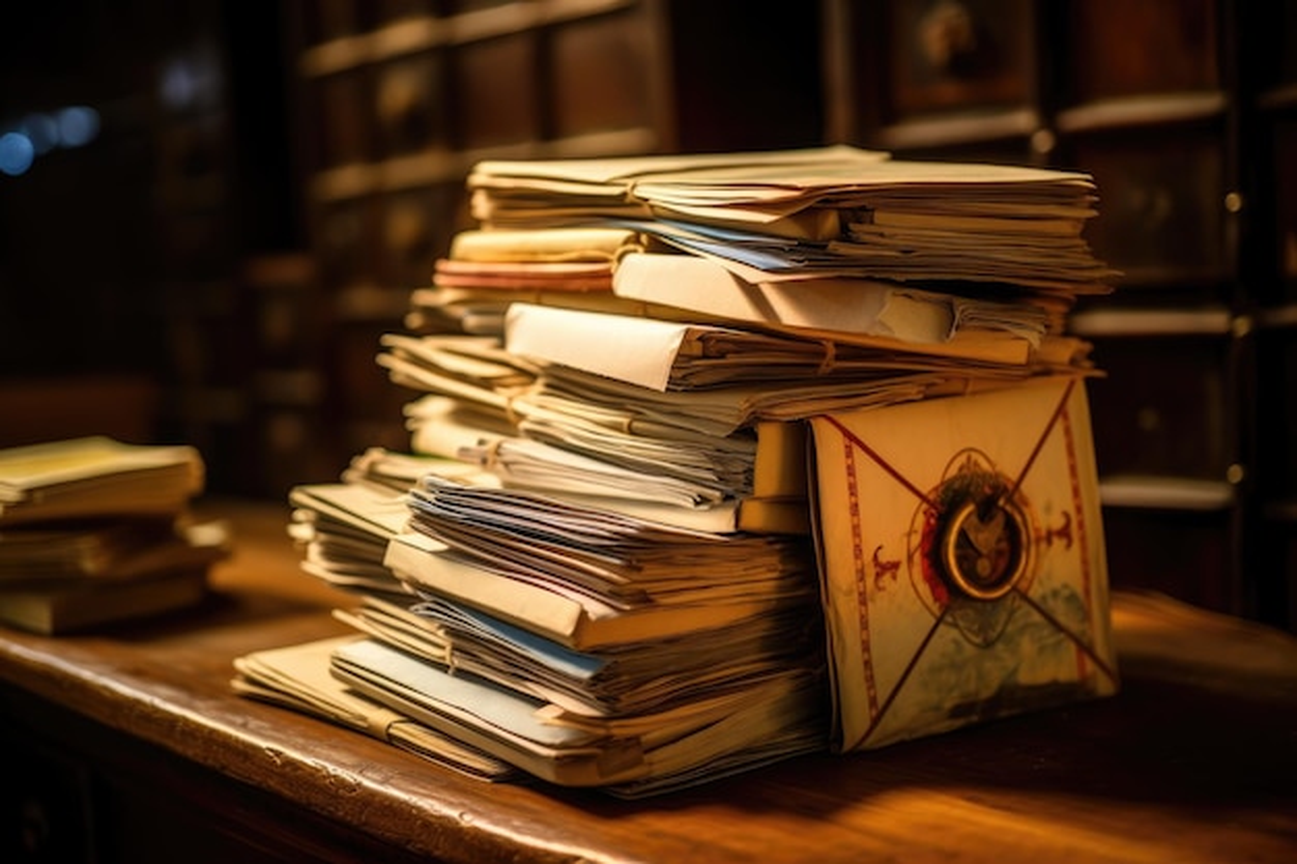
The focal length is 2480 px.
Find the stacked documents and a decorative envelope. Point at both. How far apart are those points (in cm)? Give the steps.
Stacked documents: pixel (728, 465), depth ~ 109.0 cm
Decorative envelope: pixel (960, 560), depth ~ 114.1 cm
Offset across the image ~ 11.7 cm
Depth offset = 114.1 - 109.0 = 5.1 cm
Total distance = sqrt(offset across the image**2 + depth offset**2) = sqrt(11.7**2 + 5.1**2) = 12.8 cm
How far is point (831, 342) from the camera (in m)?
1.094
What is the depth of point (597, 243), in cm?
118.1
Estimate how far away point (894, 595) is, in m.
1.117
